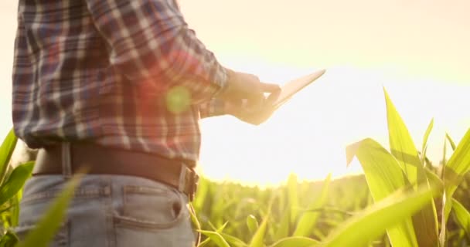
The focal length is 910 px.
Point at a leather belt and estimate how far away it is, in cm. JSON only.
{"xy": [119, 164], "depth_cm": 160.7}
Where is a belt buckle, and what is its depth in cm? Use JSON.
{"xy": [191, 183], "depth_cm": 173.7}
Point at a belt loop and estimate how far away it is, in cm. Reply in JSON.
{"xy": [66, 160], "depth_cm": 162.1}
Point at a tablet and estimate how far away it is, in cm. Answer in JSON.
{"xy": [296, 86], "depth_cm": 175.1}
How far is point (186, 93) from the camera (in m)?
1.657
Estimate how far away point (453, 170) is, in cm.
161.7
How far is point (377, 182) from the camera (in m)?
1.563
